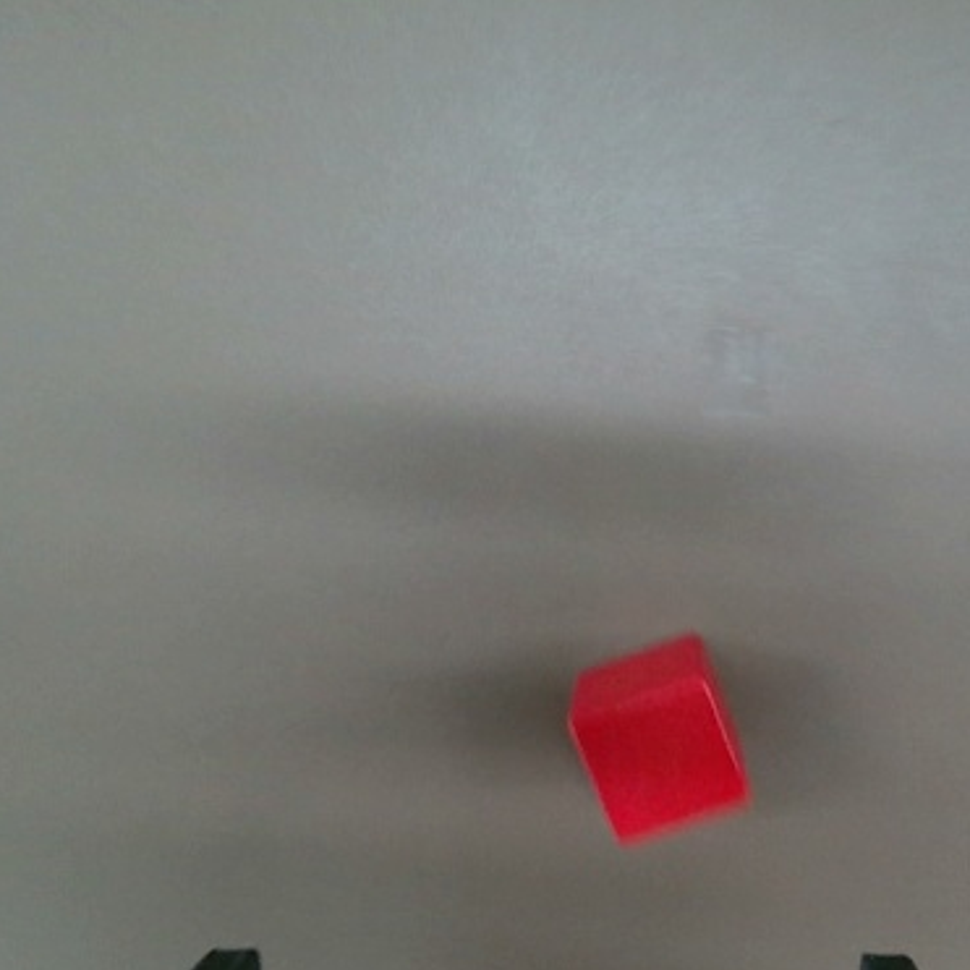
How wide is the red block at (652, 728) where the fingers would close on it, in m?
about 0.050 metres
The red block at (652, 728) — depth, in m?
about 0.330 metres
